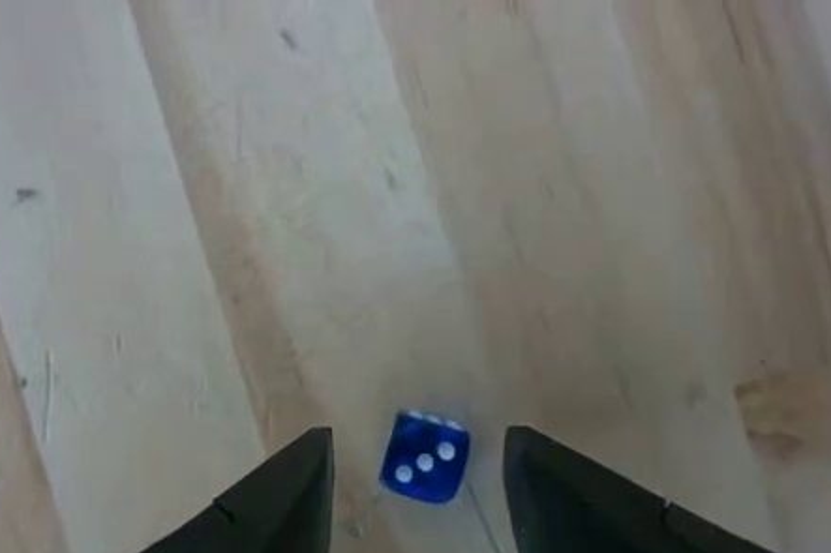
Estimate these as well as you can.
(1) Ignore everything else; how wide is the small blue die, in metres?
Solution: 0.013
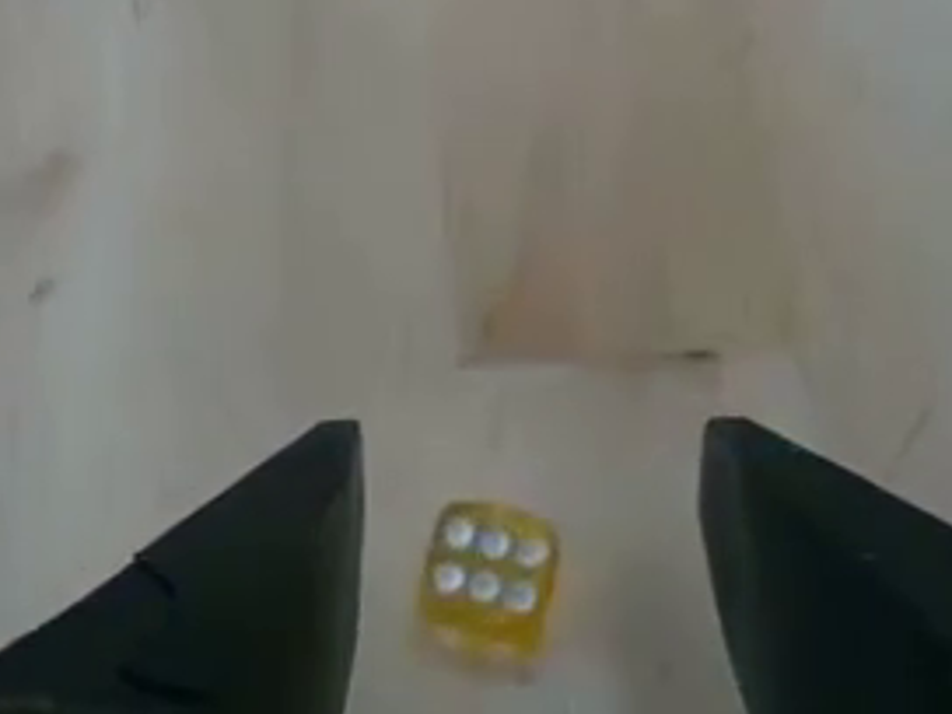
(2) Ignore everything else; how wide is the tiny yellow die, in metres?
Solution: 0.015
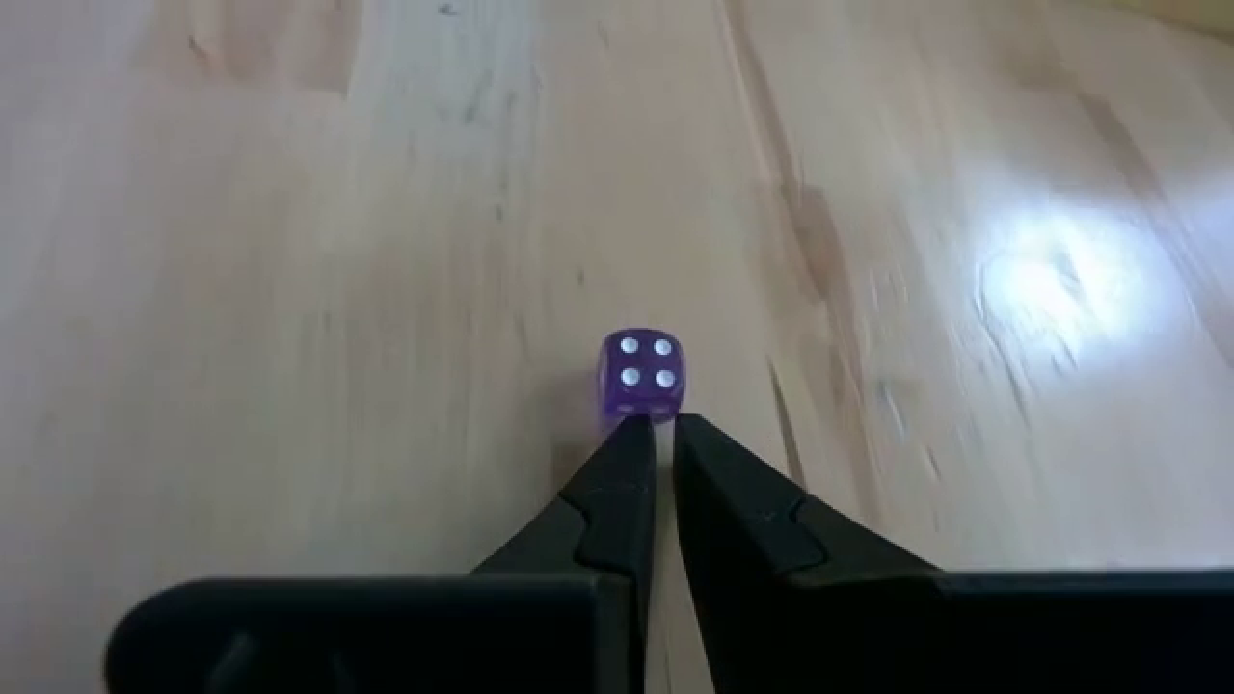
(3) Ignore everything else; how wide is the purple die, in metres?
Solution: 0.015
